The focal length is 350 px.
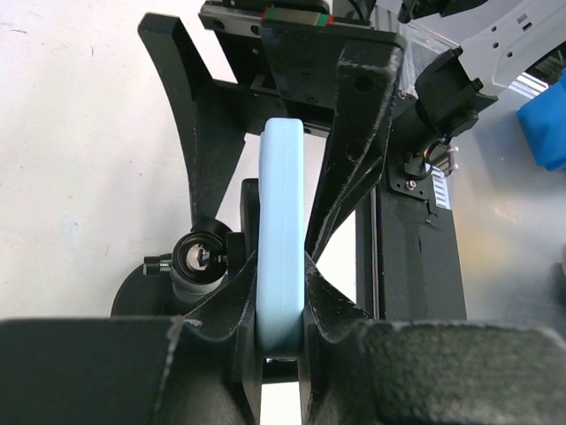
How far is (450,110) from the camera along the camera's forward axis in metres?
0.420

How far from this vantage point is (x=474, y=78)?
394 mm

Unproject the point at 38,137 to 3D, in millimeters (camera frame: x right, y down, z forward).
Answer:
(-236, -77, 328)

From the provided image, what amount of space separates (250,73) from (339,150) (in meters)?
0.079

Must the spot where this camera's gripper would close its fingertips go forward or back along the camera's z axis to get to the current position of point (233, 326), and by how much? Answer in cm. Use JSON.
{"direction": "back", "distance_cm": 7.7}

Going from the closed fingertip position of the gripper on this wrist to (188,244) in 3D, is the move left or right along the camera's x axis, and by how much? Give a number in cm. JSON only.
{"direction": "left", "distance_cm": 4.8}

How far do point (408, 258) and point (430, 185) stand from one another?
0.435ft

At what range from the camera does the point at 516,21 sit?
35.8cm

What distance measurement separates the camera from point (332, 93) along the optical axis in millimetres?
175

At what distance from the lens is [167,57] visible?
0.551ft

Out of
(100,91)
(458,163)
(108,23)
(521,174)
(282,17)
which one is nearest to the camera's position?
(282,17)

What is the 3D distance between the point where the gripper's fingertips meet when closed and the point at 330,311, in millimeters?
68

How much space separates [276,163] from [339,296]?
44 mm

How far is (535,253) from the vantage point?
56.7 cm

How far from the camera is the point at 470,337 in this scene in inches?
1.30

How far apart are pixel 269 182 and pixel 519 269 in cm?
57.5

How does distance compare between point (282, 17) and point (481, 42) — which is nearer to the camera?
point (282, 17)

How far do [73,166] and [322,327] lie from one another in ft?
1.124

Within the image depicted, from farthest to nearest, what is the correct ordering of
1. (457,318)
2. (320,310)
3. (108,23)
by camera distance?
(457,318), (108,23), (320,310)

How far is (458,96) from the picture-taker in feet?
1.342

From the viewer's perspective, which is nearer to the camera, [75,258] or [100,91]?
[75,258]

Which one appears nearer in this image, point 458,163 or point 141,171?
point 141,171

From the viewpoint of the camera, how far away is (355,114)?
150 millimetres

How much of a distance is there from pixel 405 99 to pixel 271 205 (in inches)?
21.35

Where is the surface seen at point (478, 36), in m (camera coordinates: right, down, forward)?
(0.218, -0.204, 0.386)

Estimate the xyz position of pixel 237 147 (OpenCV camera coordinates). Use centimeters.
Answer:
(-3.2, -4.7, 23.3)

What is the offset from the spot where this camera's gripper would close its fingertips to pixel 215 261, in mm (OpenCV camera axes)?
(-34, 5, 28)
